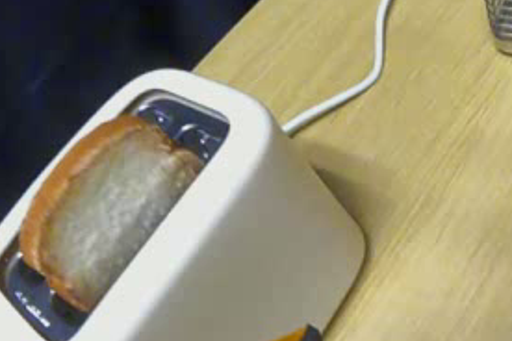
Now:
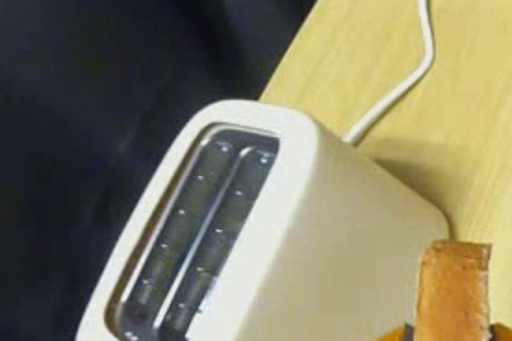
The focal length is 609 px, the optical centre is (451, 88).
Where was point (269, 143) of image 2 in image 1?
[216, 125]
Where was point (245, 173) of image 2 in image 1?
[182, 149]
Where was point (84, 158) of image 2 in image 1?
out of view
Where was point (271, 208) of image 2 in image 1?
[208, 191]
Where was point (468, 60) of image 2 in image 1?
[411, 83]
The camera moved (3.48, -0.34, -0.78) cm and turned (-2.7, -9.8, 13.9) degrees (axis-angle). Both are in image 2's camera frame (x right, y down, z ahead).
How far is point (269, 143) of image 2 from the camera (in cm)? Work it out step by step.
Same point in image 1: (216, 125)
Lens distortion: too large to triangulate
Estimated depth: about 28.8 cm
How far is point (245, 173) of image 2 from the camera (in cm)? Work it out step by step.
Same point in image 1: (182, 149)
Lens distortion: too large to triangulate
Estimated depth: about 28.5 cm
